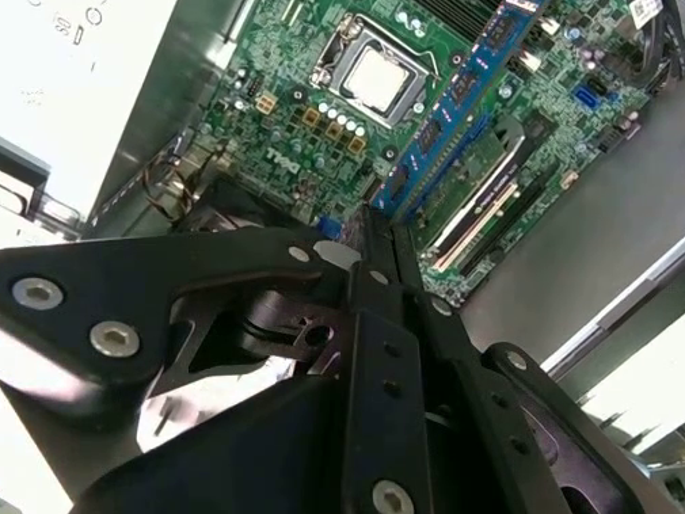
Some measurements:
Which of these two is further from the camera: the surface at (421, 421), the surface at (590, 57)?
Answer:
surface at (590, 57)
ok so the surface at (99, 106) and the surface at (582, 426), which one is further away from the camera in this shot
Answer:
surface at (99, 106)
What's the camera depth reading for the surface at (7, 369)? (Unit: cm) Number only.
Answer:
7.0
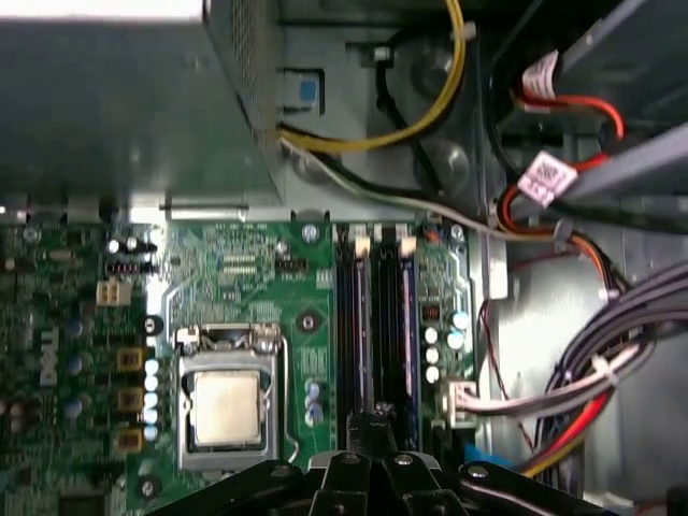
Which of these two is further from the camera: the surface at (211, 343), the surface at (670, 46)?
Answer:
surface at (211, 343)
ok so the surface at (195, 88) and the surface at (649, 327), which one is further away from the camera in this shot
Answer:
surface at (649, 327)
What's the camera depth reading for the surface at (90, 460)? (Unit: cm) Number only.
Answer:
19.5
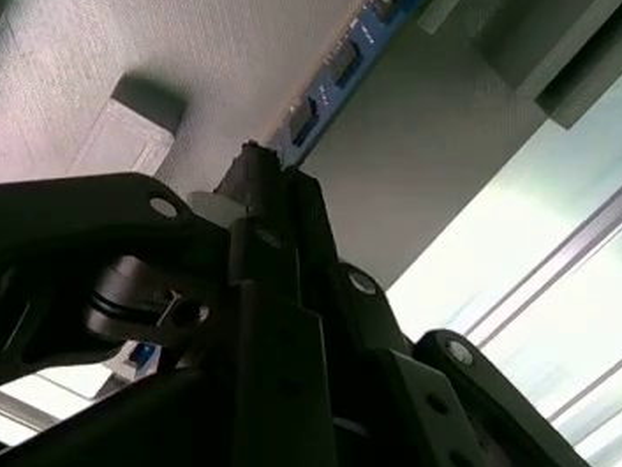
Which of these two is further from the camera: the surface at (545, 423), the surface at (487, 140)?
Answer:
surface at (487, 140)
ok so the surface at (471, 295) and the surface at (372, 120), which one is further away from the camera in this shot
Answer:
surface at (471, 295)
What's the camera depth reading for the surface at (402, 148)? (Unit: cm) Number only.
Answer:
17.5
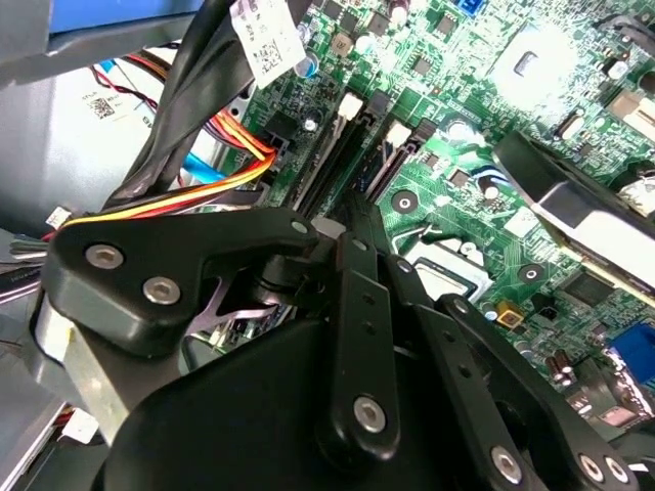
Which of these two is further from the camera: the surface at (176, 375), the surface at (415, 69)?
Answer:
surface at (415, 69)
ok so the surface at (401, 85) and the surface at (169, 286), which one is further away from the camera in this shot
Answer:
surface at (401, 85)
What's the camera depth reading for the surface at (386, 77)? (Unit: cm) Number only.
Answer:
15.5
